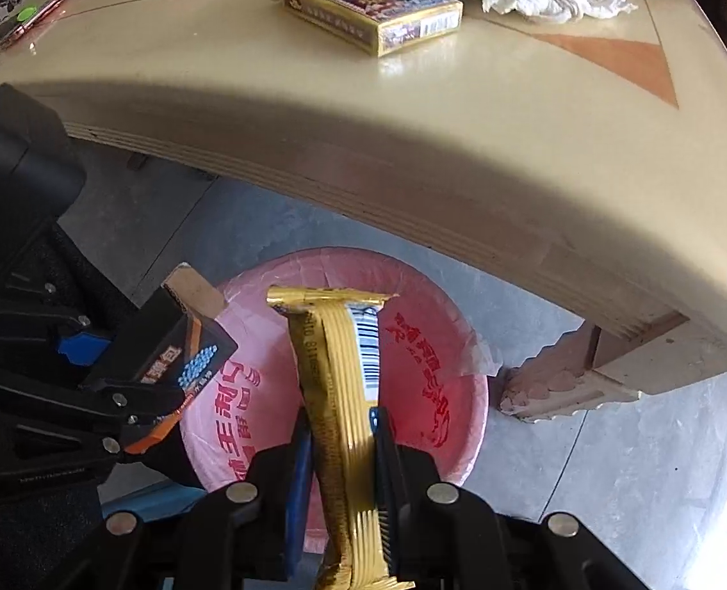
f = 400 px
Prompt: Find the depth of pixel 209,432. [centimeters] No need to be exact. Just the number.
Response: 32

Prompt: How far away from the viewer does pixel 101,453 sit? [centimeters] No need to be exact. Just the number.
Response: 10

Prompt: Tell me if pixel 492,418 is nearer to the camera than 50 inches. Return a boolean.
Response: true

